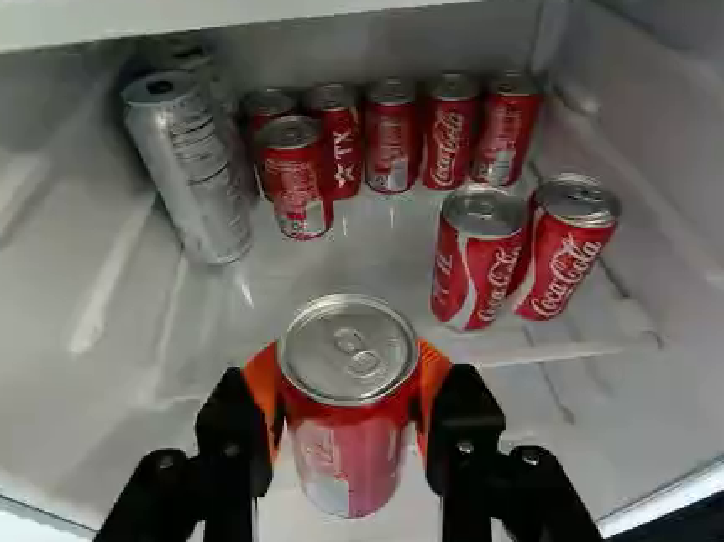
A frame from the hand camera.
Which object lies further away from the lens, pixel (294, 252) or pixel (37, 91)?
Answer:
pixel (294, 252)
Is pixel (452, 31) nearer to the camera than pixel (135, 207), or the other way round?
Answer:
pixel (135, 207)
Between pixel (106, 237) and pixel (462, 108), what's closest to the camera?
Answer:
pixel (106, 237)
Pixel (585, 36) — depth, in inches?
Answer:
14.1
How long would a straight line from pixel (135, 207) to pixel (462, 108) be, in inches?
Answer:
11.9
